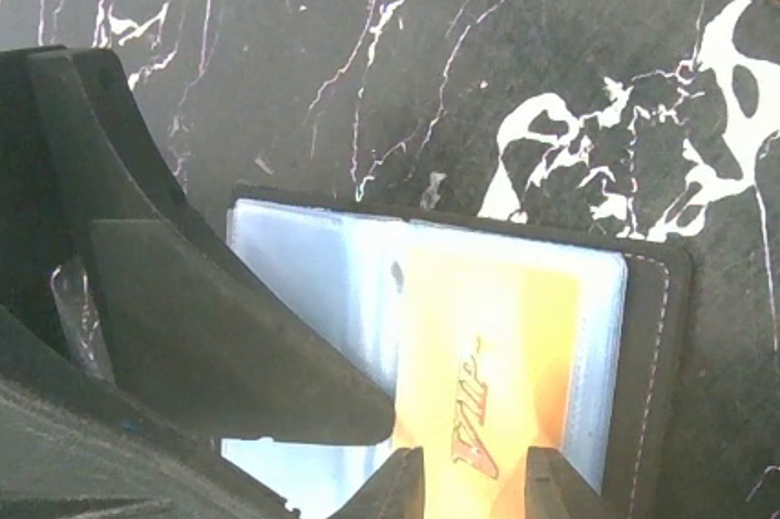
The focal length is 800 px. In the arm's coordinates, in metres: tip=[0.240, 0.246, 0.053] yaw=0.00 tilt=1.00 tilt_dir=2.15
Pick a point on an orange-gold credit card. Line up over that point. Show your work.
Orange-gold credit card: pixel (490, 311)
Where the gripper would land: (589, 432)
Error right in the picture ≈ -0.020 m
Error up in the picture ≈ 0.028 m
Picture right, in the arm's axes = (cos(yaw), sin(yaw)) = (cos(0.00), sin(0.00)) = (1.000, 0.000)
Picture up, in the arm's axes = (-sin(yaw), cos(yaw)) = (0.000, 1.000)
Move = error right * picture right + error up * picture up = -0.020 * (1.000, 0.000) + 0.028 * (0.000, 1.000) = (-0.020, 0.028) m
Target = tip + move = (0.240, 0.246) + (-0.020, 0.028) = (0.220, 0.274) m
Length of the move = sqrt((-0.020)^2 + 0.028^2) = 0.034 m
Lined up to begin with (within 0.02 m)? 0.034 >= 0.02, so no
